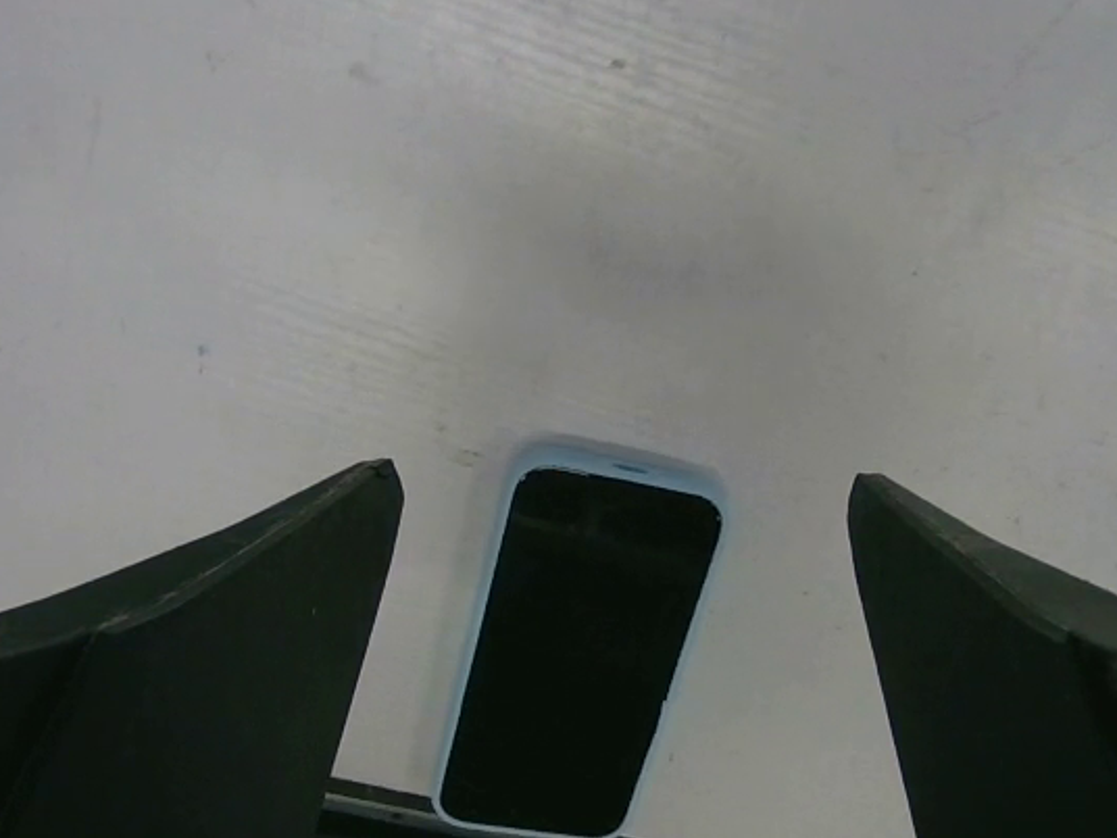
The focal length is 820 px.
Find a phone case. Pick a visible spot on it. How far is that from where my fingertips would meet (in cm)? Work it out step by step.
Where the fingertips would meet: at (620, 487), depth ≈ 14.9 cm
Phone case: at (603, 461), depth ≈ 27.7 cm
Ahead = object depth - fingertip depth = 27.7 - 14.9 = 12.8 cm
Right of the fingertips ≈ -1.0 cm
Down from the fingertips ≈ 0.6 cm
Straight-line distance = √(ahead² + right² + down²) = √(12.8² + (-1.0)² + 0.6²) = 12.9 cm
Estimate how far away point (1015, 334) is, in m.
0.282
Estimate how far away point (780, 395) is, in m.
0.279
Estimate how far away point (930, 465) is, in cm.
29.2
